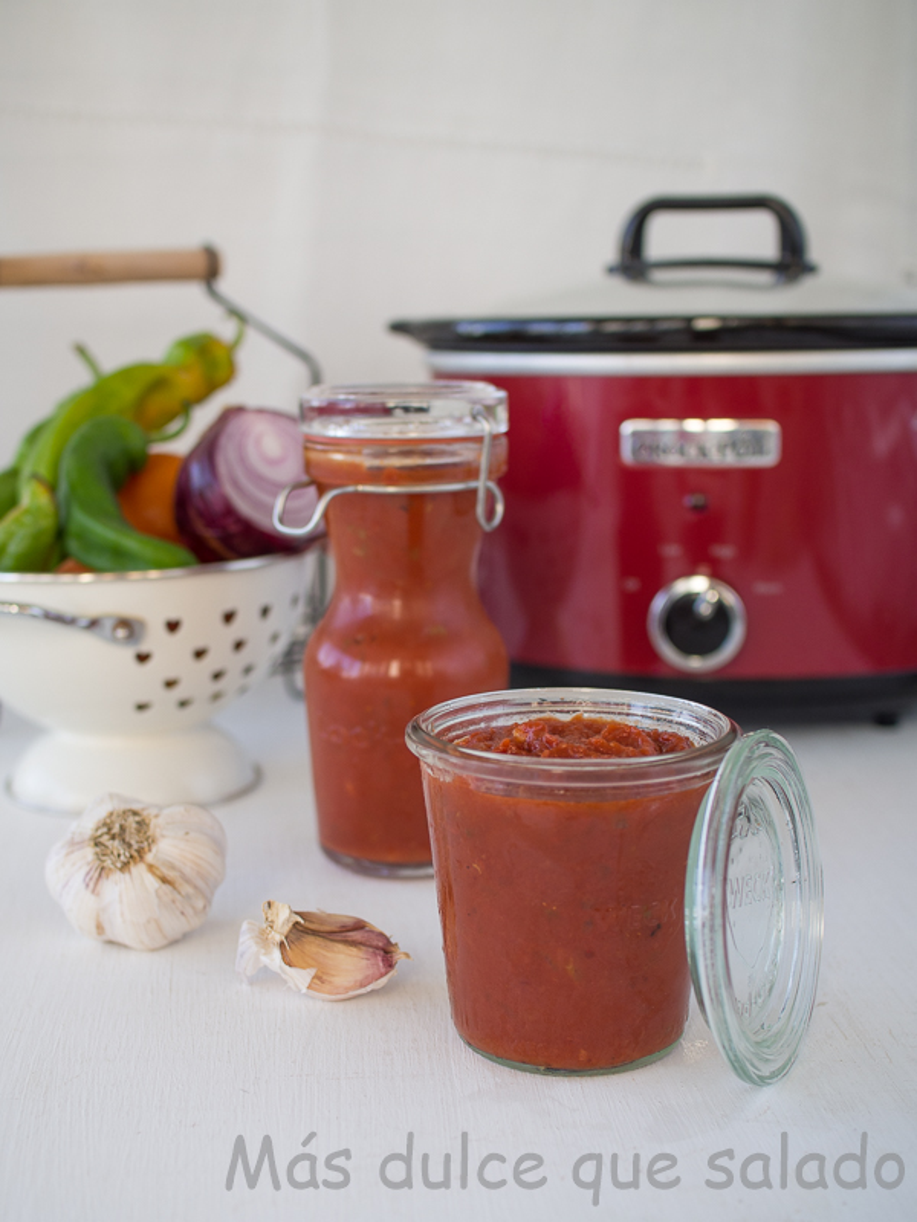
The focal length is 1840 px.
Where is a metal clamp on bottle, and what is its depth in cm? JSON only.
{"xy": [411, 491], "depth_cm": 63.3}
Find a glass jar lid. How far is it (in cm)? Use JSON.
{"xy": [755, 908], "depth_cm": 52.8}
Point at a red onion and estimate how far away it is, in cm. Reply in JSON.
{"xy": [243, 486], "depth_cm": 70.2}
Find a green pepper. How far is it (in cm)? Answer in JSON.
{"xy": [100, 500], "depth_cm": 70.2}
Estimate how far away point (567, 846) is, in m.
0.52
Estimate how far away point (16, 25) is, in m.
0.89
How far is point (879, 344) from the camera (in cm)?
73.0
